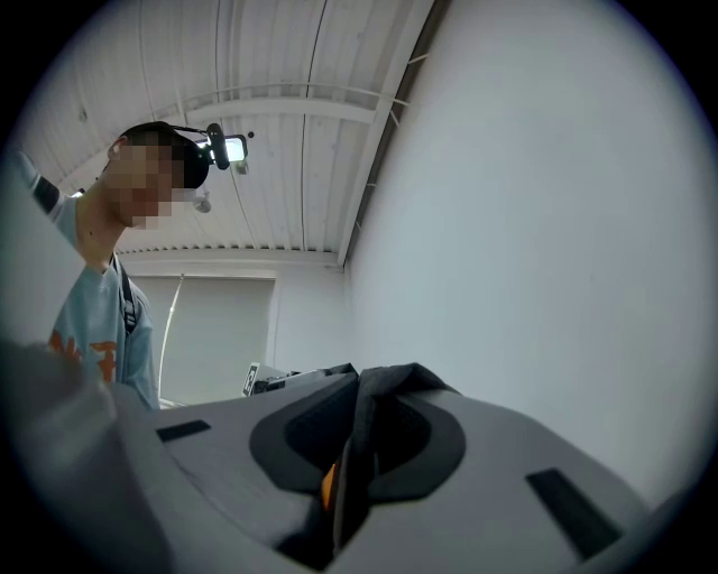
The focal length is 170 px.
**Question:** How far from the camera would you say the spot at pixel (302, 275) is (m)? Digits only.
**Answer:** 2.50

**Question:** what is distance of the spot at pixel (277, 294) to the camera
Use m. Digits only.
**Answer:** 2.28

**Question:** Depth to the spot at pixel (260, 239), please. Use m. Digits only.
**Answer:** 2.25

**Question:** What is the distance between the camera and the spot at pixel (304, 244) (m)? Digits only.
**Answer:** 2.47

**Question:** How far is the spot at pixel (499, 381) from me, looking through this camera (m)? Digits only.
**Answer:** 0.36

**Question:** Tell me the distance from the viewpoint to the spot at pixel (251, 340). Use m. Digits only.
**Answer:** 2.02

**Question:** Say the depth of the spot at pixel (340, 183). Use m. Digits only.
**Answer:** 1.66

